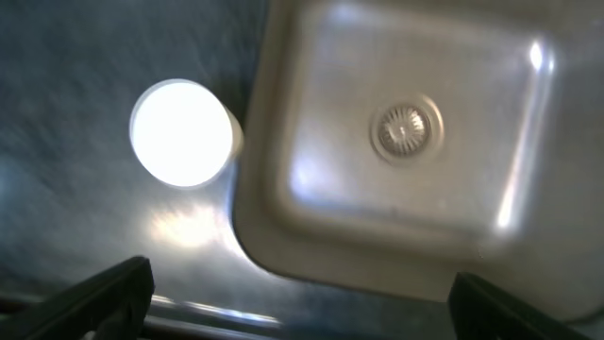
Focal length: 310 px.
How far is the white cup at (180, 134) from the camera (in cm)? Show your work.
Actual span ≈ 7.3 cm
Opposite edges: (146, 169), (217, 98)
Span in pixels = √((217 − 146)² + (169 − 98)²) = 100 px
Distance = focal length × actual span / span in pixels = 310 × 7.3 / 100 = 22.6 cm
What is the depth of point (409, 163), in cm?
31.1
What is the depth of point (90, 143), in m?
0.31
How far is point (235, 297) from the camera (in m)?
0.33
